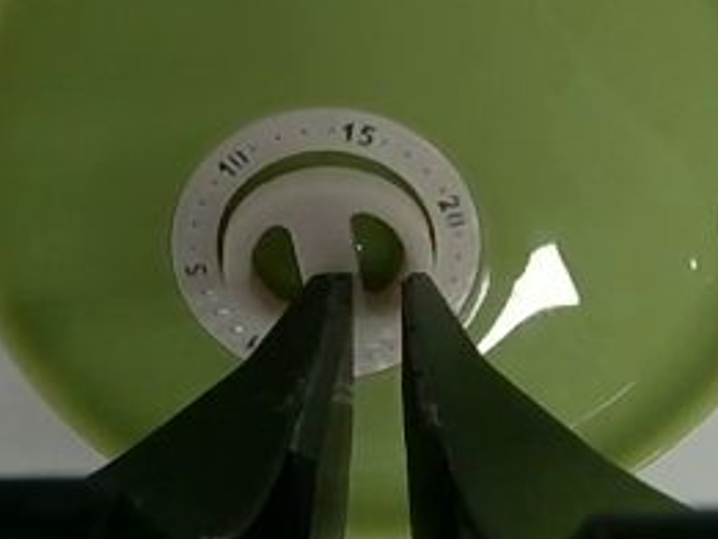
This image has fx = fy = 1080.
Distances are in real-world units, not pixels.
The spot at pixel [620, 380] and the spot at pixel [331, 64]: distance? It's about 65 mm.
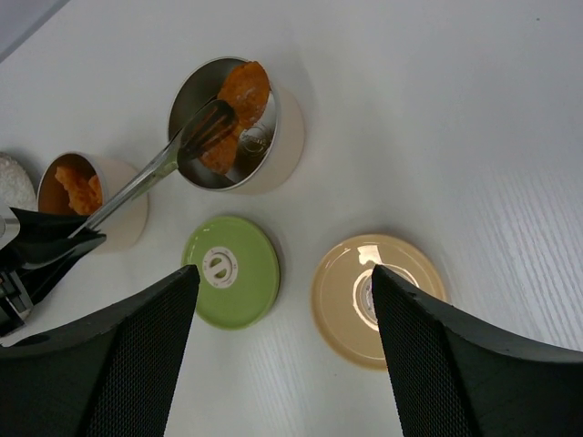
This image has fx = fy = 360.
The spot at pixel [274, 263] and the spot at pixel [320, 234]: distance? It's about 51 mm.
